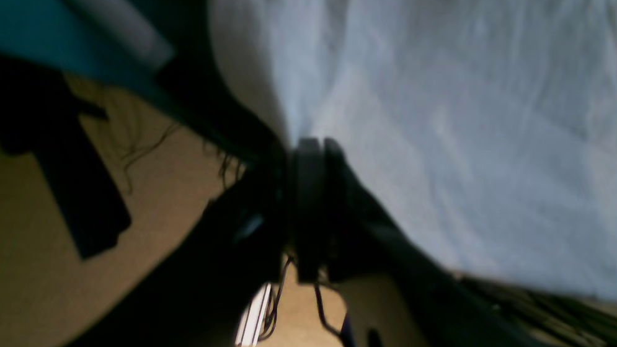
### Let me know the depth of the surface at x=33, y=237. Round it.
30 inches

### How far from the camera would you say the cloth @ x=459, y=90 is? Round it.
7 inches

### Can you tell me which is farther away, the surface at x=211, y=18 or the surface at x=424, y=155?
the surface at x=424, y=155

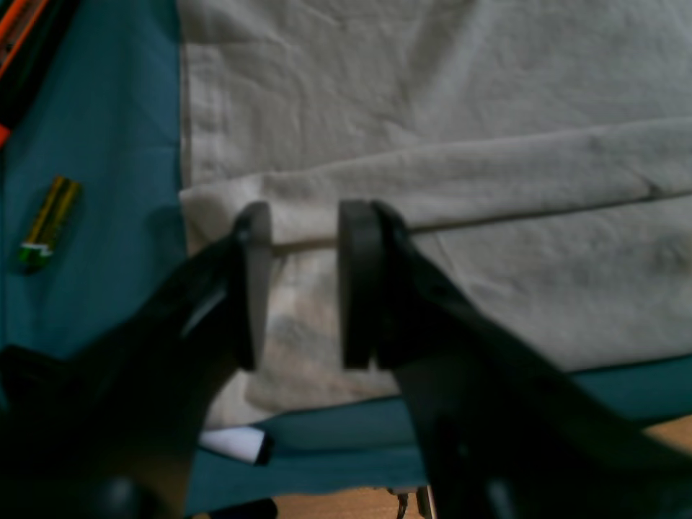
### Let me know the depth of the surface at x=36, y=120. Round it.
8 inches

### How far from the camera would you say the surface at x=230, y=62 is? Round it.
9 inches

